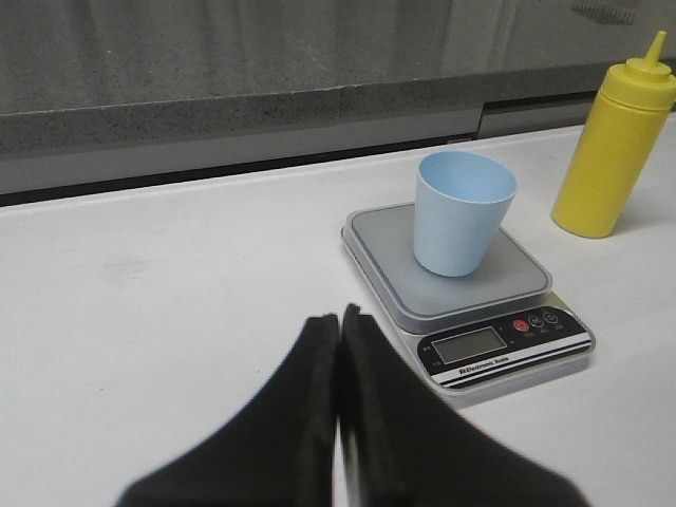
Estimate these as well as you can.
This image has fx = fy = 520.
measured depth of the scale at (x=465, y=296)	408 millimetres
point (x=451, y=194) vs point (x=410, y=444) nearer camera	point (x=410, y=444)
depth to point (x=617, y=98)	450 millimetres
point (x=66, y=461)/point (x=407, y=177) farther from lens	point (x=407, y=177)
